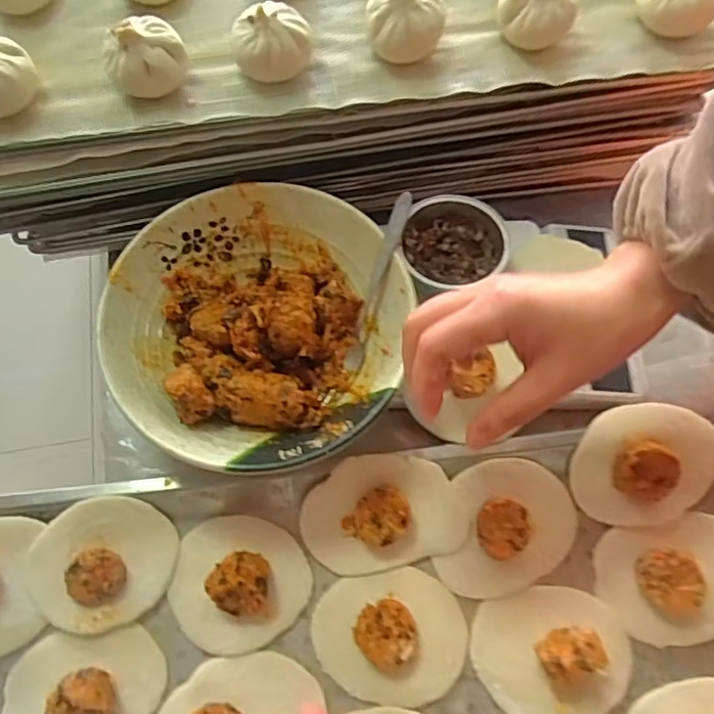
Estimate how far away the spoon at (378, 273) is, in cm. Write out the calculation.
Opposite edges: (406, 192), (351, 373)
Physical size parallel to the image plane ≈ 13.9 cm
Size in pixels = √((406 − 351)² + (373 − 192)²) = 189 px
Focal length ≈ 610 px
Depth = focal length × physical size ÷ size in pixels = 610 × 13.9 ÷ 189 = 44.9 cm
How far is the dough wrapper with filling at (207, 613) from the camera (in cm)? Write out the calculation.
Opposite edges: (168, 587), (313, 587)
Physical size parallel to the image plane ≈ 10.0 cm
Size in pixels = 313 − 168 = 145 px
Depth = focal length × physical size ÷ size in pixels = 610 × 10.0 ÷ 145 = 42.1 cm
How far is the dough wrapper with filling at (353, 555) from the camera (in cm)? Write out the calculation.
Opposite edges: (298, 517), (467, 517)
Physical size parallel to the image plane ≈ 12.2 cm
Size in pixels = 467 − 298 = 169 px
Depth = focal length × physical size ÷ size in pixels = 610 × 12.2 ÷ 169 = 44.0 cm
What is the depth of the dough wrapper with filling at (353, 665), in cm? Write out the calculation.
Opposite edges: (310, 636), (468, 636)
Physical size parallel to the image plane ≈ 10.6 cm
Size in pixels = 468 − 310 = 158 px
Depth = focal length × physical size ÷ size in pixels = 610 × 10.6 ÷ 158 = 40.9 cm
